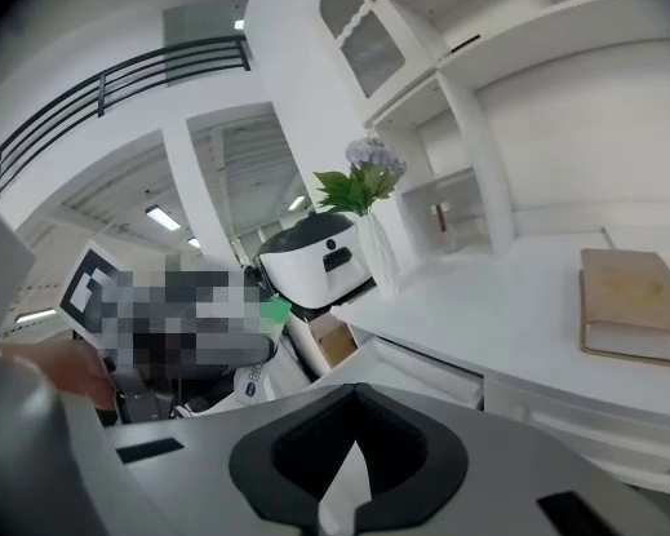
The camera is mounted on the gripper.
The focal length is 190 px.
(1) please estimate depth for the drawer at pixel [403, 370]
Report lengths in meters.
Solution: 0.459 m.
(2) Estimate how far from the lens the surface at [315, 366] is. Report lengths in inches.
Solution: The camera is 39.8 in from the surface at [315, 366].
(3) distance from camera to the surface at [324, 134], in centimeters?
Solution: 112.4 cm from the camera.
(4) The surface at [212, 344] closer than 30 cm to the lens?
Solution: yes
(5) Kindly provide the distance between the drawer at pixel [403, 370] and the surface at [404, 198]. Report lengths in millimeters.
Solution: Just about 536 mm.
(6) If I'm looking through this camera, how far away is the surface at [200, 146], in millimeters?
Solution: The camera is 1873 mm from the surface at [200, 146].
